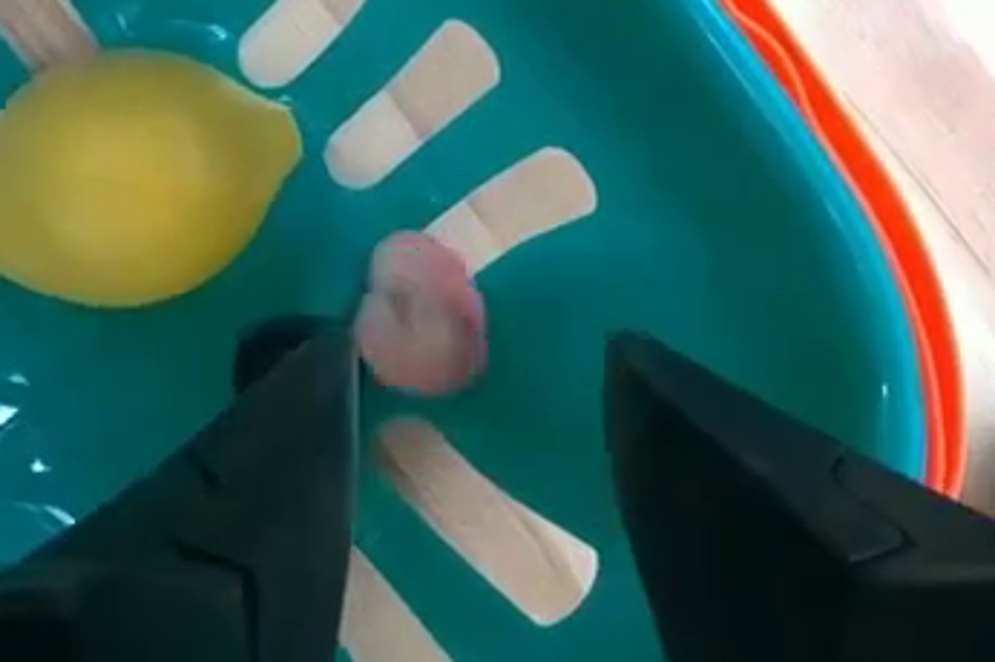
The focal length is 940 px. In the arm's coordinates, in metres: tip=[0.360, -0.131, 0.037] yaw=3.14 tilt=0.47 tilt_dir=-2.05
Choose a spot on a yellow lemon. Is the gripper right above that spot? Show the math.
Yellow lemon: at (113, 177)
Spot straight below the gripper: (387, 328)
Error right in the picture: about -0.048 m
Error up in the picture: about 0.026 m
Picture right, in the arm's axes = (cos(yaw), sin(yaw)) = (cos(3.14), sin(3.14)) = (-1.000, 0.002)
Picture up, in the arm's axes = (-sin(yaw), cos(yaw)) = (-0.002, -1.000)
Move = error right * picture right + error up * picture up = -0.048 * (-1.000, 0.002) + 0.026 * (-0.002, -1.000) = (0.048, -0.026) m
New position = tip + move = (0.360, -0.131) + (0.048, -0.026) = (0.408, -0.157) m
Length of the move = sqrt(0.048^2 + (-0.026)^2) = 0.055 m
Lined up (within 0.02 m)? 0.055 >= 0.02, so no
